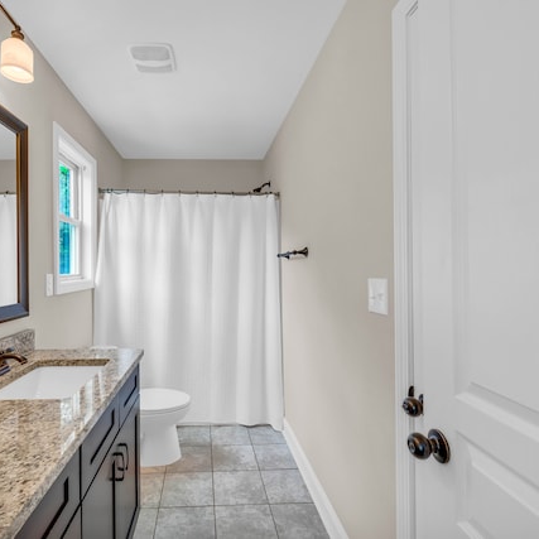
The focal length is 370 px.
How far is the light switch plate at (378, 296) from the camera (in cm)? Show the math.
Edge pixels: (377, 278), (378, 314)
True size ≈ 12.4 cm
Apparent size = √((378 − 377)² + (314 − 278)²) = 36 px
Depth = focal length × true size / apparent size = 370 × 12.4 / 36 = 127.4 cm
